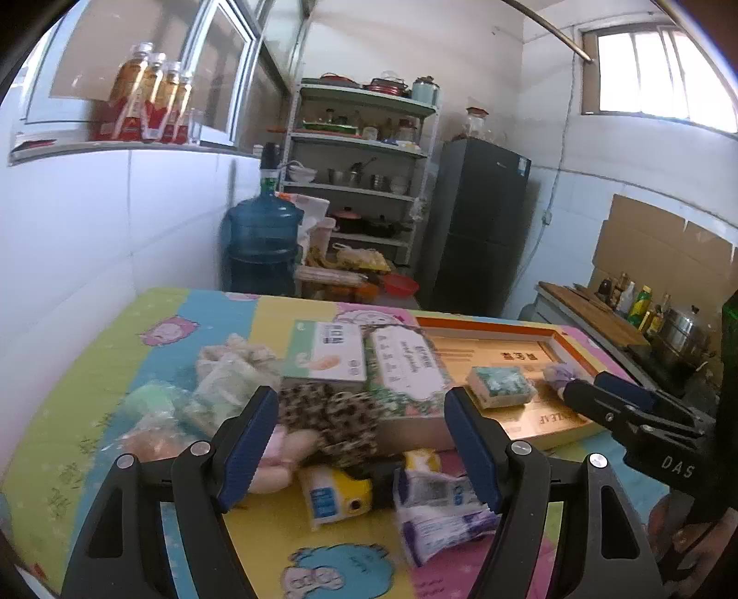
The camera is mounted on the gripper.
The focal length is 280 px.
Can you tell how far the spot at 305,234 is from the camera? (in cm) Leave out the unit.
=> 132.0
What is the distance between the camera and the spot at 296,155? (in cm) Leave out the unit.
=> 191.9
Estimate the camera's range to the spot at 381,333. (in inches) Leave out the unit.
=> 11.7
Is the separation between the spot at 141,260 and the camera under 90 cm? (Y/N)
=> Y.
